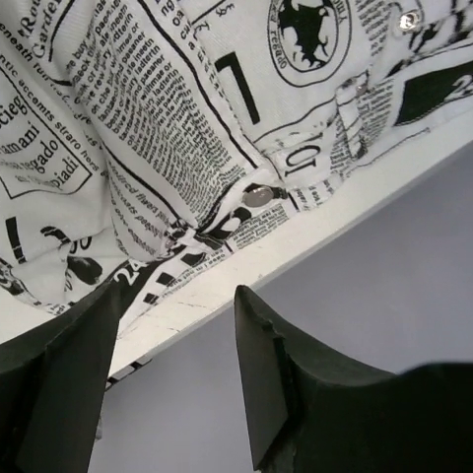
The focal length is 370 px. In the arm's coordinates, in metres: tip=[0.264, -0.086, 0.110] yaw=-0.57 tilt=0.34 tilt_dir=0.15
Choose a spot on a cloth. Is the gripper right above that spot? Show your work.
Cloth: at (82, 143)
Where the gripper would land: (139, 187)
Gap right in the image ≈ -0.026 m
Gap up in the image ≈ 0.025 m
Image right, in the arm's axes = (cos(yaw), sin(yaw)) = (cos(-0.57), sin(-0.57)) = (0.842, -0.540)
Image up, in the arm's axes = (-sin(yaw), cos(yaw)) = (0.540, 0.842)
Move = gap right × image right + gap up × image up = -0.026 × (0.842, -0.540) + 0.025 × (0.540, 0.842) = (-0.008, 0.035) m
New position = tip + move = (0.264, -0.086) + (-0.008, 0.035) = (0.256, -0.051) m
Distance to move = √((-0.008)² + 0.035²) = 0.036 m
Lined up (within 0.02 m)? 0.036 ≥ 0.02, so no
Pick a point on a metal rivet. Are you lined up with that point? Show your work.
Metal rivet: at (256, 197)
Where the gripper would land: (139, 187)
Gap right in the image ≈ 0.078 m
Gap up in the image ≈ -0.026 m
Image right, in the arm's axes = (cos(yaw), sin(yaw)) = (cos(-0.57), sin(-0.57)) = (0.842, -0.540)
Image up, in the arm's axes = (-sin(yaw), cos(yaw)) = (0.540, 0.842)
Move = gap right × image right + gap up × image up = 0.078 × (0.842, -0.540) + (-0.026) × (0.540, 0.842) = (0.052, -0.064) m
New position = tip + move = (0.264, -0.086) + (0.052, -0.064) = (0.316, -0.150) m
Distance to move = √(0.052² + (-0.064)²) = 0.082 m
Lined up (within 0.02 m)? 0.082 ≥ 0.02, so no
